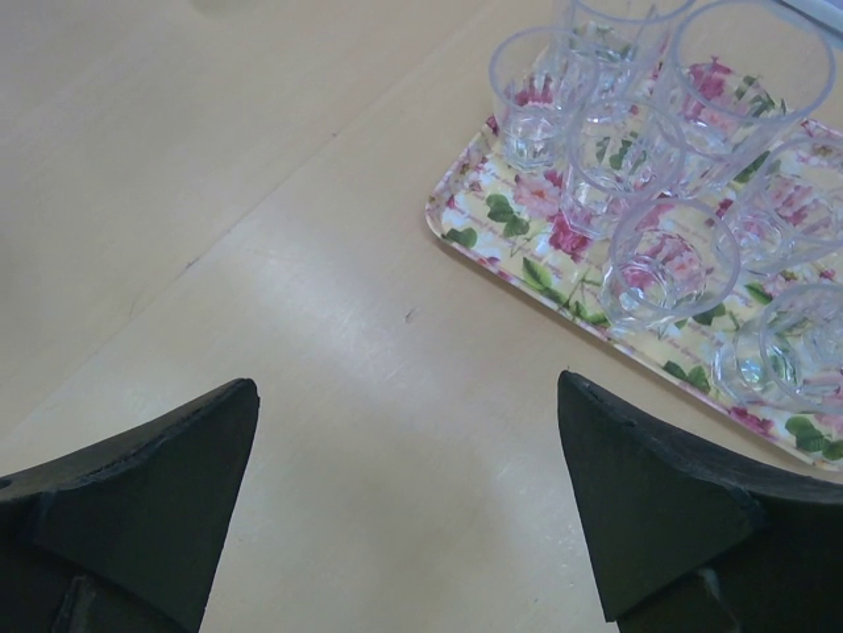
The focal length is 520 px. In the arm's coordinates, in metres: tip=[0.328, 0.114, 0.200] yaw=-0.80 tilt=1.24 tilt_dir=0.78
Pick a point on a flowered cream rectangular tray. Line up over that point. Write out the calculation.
Flowered cream rectangular tray: at (495, 214)
Spot straight below the gripper: (427, 455)
Error right in the picture ≈ 0.048 m
Error up in the picture ≈ 0.158 m
Picture right, in the arm's axes = (cos(yaw), sin(yaw)) = (cos(-0.80), sin(-0.80)) = (0.697, -0.717)
Picture up, in the arm's axes = (-sin(yaw), cos(yaw)) = (0.717, 0.697)
Move = error right * picture right + error up * picture up = 0.048 * (0.697, -0.717) + 0.158 * (0.717, 0.697) = (0.147, 0.076) m
New position = tip + move = (0.328, 0.114) + (0.147, 0.076) = (0.475, 0.190) m
Length of the move = sqrt(0.147^2 + 0.076^2) = 0.165 m
Lined up to begin with (within 0.02 m)? 0.165 >= 0.02, so no
